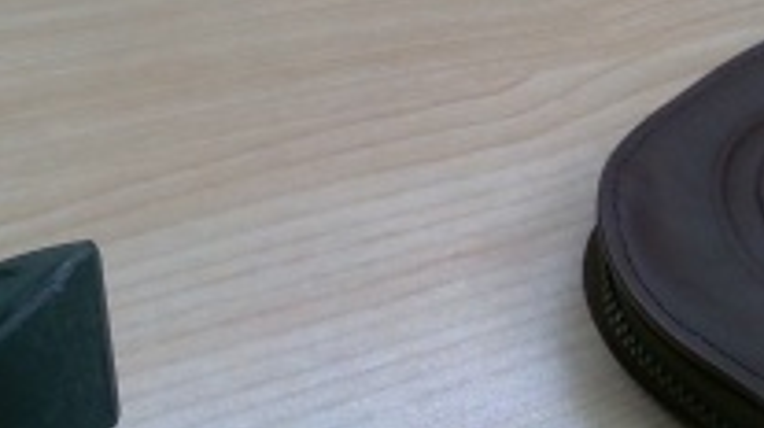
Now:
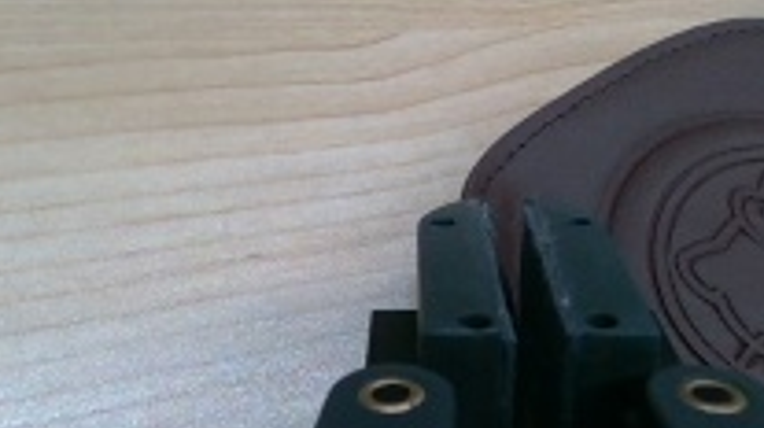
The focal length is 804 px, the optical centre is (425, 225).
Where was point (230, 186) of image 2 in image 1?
[427, 208]
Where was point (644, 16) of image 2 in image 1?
[728, 28]
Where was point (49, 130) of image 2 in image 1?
[294, 186]
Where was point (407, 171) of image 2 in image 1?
[555, 180]
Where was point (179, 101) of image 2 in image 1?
[377, 152]
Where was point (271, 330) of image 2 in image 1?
[476, 304]
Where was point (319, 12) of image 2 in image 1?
[466, 70]
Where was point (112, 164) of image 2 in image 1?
[341, 203]
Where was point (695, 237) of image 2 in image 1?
out of view
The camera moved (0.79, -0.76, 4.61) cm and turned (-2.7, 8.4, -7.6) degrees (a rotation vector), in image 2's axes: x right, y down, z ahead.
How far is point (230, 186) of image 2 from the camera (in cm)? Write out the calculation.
Match in image 1: (427, 208)
Lens distortion: small
With the camera's turn undone = (427, 208) rotated by (2.7, -8.4, 7.6) degrees = (313, 162)
Shift in x = 313 - 230 = 83 px
Pixels from centre = 313 - 425 = -112 px
Depth = (focal length * move right - pixels from centre * move ahead) / shift = (804 * 0.79 - (-112) * 4.61) / 83 = (635.16 - (-516.32)) / 83 = 1151.48 / 83 = 13.9 cm
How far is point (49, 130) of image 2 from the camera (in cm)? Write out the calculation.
Match in image 1: (294, 186)
Lens distortion: small
With the camera's turn undone = (294, 186) rotated by (2.7, -8.4, 7.6) degrees = (178, 120)
Shift in x = 178 - 49 = 129 px
Pixels from centre = 178 - 425 = -247 px
Depth = (focal length * move right - pixels from centre * move ahead) / shift = (804 * 0.79 - (-247) * 4.61) / 129 = (635.16 - (-1138.67)) / 129 = 1773.83 / 129 = 13.8 cm
